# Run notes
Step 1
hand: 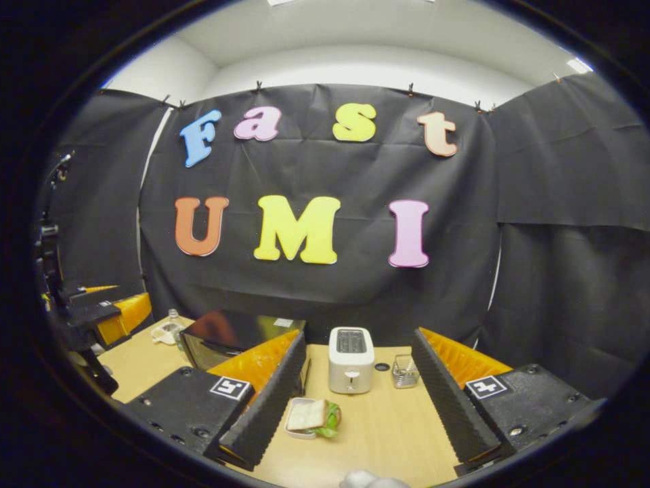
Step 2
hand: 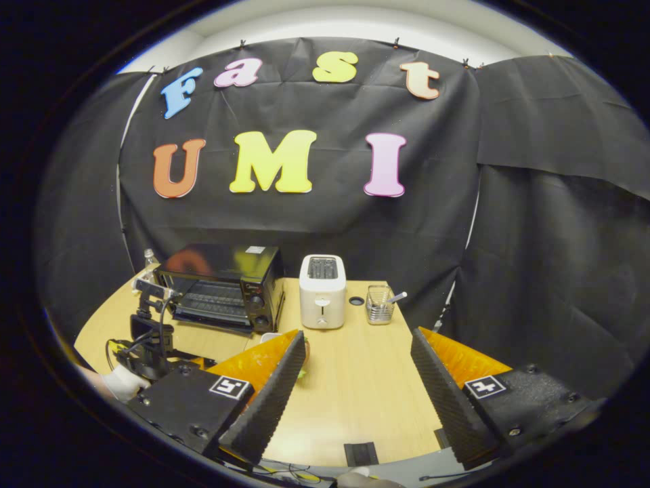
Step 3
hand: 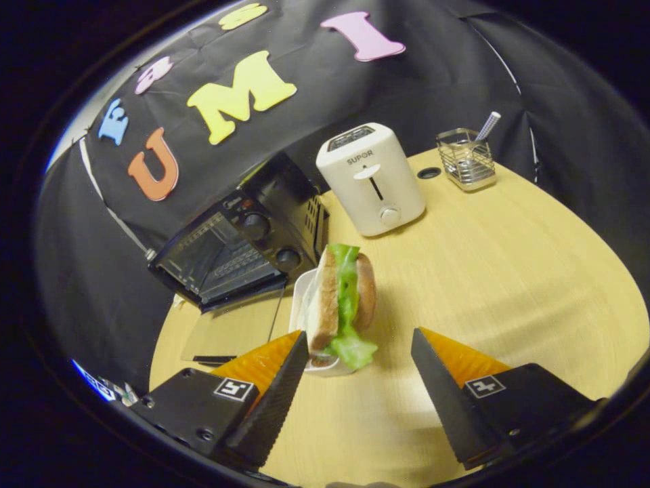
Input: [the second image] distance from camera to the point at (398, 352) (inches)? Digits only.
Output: 17.8
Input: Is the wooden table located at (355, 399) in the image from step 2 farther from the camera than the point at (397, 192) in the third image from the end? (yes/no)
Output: No
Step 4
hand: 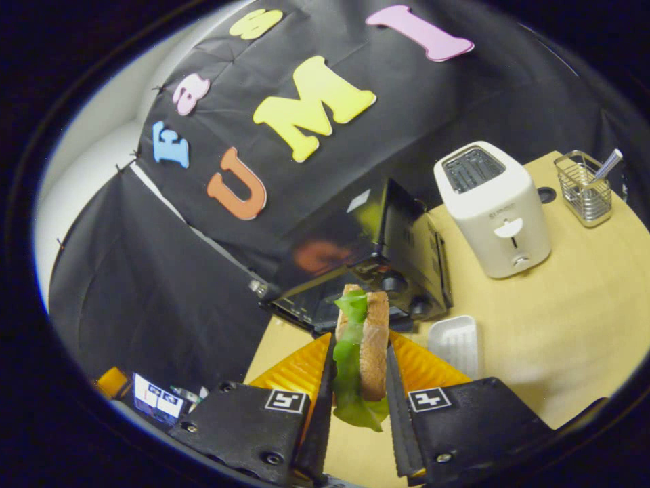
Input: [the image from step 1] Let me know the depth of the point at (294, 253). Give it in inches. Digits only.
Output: 35.1
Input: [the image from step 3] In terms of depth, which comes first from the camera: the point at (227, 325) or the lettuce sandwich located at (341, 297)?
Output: lettuce sandwich located at (341, 297)
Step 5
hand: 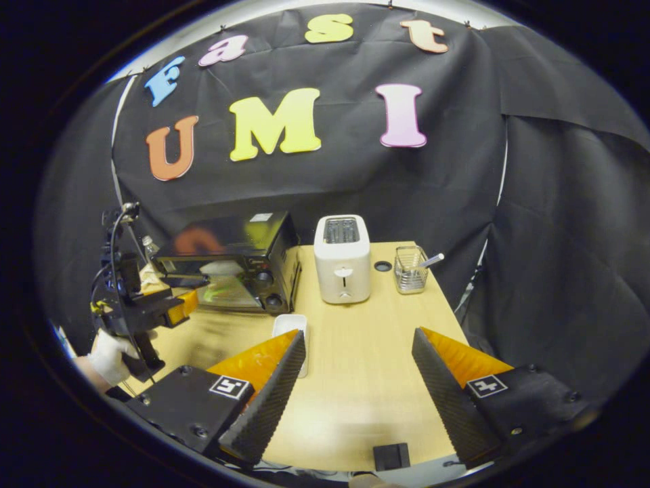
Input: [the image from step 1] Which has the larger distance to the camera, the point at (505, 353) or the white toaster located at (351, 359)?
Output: point at (505, 353)
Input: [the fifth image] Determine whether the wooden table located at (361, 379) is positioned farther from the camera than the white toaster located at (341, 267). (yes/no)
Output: No
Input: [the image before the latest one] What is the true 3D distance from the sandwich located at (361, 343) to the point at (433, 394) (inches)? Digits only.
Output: 2.4
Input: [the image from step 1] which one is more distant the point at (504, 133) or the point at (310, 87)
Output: point at (310, 87)
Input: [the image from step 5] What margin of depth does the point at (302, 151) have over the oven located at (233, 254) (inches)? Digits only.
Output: 12.8
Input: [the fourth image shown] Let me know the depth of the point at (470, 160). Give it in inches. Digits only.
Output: 10.6
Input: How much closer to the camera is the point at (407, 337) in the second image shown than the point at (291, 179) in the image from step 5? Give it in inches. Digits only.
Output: 10.8
